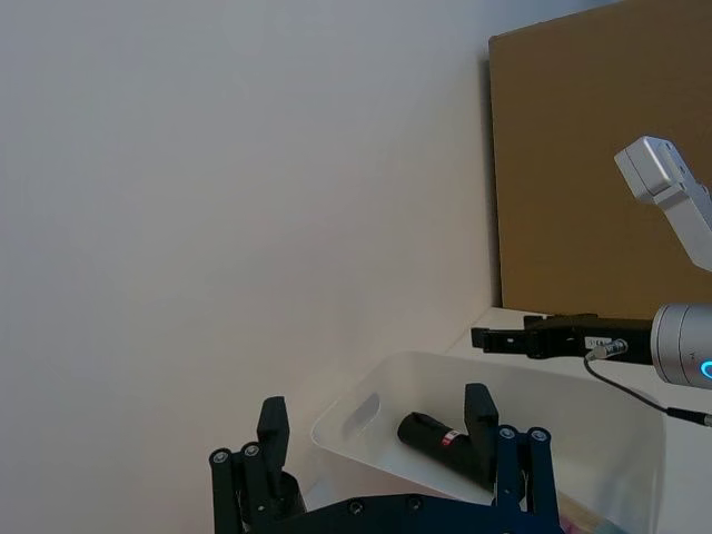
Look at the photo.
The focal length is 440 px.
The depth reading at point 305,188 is 49.0 centimeters.
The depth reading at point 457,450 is 50.1 centimeters.
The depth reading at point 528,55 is 73.7 centimeters.
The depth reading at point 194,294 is 39.4 centimeters.
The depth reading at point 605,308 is 79.1 centimeters.
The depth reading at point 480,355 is 76.3 centimeters.
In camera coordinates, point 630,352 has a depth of 31.0 centimeters.
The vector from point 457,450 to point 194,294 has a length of 33.9 centimeters.
